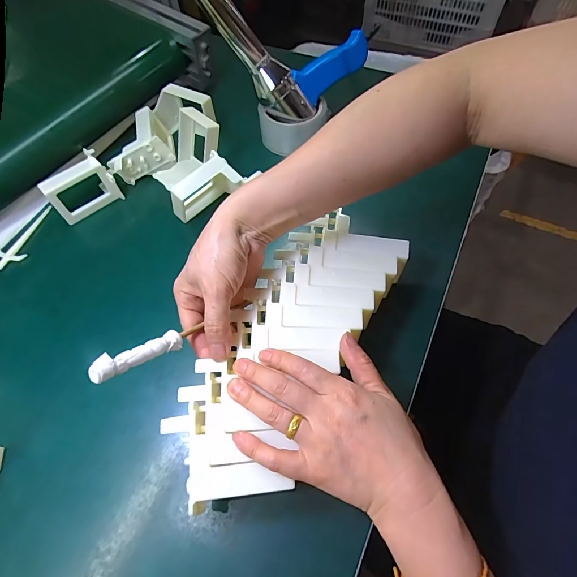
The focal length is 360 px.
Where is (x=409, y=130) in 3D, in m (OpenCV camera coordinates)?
(0.090, -0.117, 0.268)

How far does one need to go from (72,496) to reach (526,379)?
379 mm

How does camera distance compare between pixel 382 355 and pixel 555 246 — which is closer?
pixel 382 355

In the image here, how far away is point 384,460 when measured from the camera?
0.242 metres

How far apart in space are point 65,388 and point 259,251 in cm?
24.1

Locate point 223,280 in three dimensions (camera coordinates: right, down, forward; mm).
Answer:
(-51, -6, 285)

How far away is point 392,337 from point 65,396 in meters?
0.332

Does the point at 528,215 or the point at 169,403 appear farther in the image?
the point at 528,215

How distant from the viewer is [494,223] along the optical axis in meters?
1.447

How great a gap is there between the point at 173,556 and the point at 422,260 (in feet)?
1.207

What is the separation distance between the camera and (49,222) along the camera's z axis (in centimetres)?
45.9

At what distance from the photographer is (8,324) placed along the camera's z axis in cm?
40.5

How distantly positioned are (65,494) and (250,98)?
0.587 metres

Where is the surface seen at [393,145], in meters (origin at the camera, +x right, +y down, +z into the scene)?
(0.080, -0.109, 0.274)

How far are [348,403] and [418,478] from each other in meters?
0.064

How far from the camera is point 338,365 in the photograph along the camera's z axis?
0.298 meters

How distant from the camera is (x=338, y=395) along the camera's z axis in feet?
0.850

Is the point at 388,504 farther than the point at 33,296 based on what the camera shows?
No

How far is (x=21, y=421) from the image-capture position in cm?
34.2

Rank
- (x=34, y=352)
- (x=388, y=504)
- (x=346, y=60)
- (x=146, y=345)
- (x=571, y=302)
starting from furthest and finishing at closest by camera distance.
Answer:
(x=571, y=302), (x=346, y=60), (x=34, y=352), (x=146, y=345), (x=388, y=504)

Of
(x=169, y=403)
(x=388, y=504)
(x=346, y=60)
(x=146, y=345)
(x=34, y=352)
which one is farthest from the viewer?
(x=346, y=60)

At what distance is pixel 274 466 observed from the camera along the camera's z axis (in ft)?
0.813

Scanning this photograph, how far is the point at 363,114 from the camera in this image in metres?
0.267
